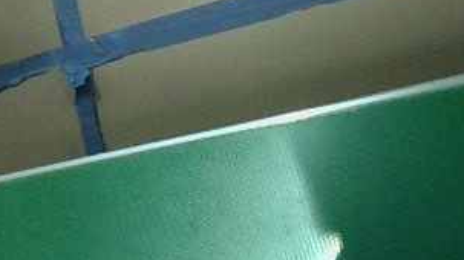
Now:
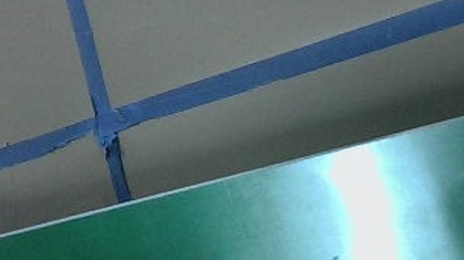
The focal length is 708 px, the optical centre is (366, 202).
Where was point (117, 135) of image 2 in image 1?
[91, 71]
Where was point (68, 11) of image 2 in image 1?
out of view
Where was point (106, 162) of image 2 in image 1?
[74, 106]
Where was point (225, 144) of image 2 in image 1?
[242, 87]
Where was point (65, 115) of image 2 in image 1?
[19, 44]
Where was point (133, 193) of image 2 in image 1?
[110, 148]
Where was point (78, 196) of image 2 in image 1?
[33, 151]
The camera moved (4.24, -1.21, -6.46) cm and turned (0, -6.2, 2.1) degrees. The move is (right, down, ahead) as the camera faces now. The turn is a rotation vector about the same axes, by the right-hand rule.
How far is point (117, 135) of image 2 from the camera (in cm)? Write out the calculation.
In image 1: (91, 71)
Lens distortion: small
Without the rotation = (91, 71) rotated by (0, 6.2, -2.1) degrees = (172, 84)
Parallax in x = 172 − 117 = 55 px
Pixels from centre = 172 − 366 = -194 px
Depth = (focal length × move right − pixels from centre × move ahead) / parallax = (708 × 4.24 − (-194) × (-6.46)) / 55 = (3001.92 − 1253.24) / 55 = 1748.68 / 55 = 31.8 cm
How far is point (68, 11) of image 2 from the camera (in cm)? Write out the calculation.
In image 1: out of view, so can't triangulate
Estimated depth ≈ 32.1 cm
